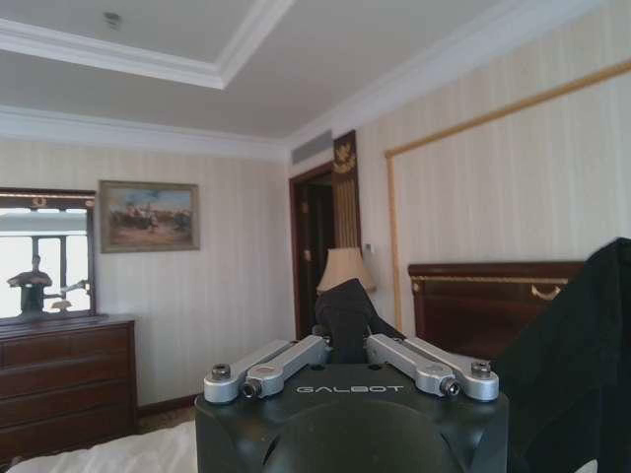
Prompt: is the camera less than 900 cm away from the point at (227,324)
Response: Yes.

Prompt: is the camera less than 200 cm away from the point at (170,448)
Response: Yes.

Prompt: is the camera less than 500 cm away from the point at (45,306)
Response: Yes.

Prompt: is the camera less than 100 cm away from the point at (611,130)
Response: No.

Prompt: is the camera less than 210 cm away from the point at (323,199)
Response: No.

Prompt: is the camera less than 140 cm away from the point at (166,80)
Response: No.

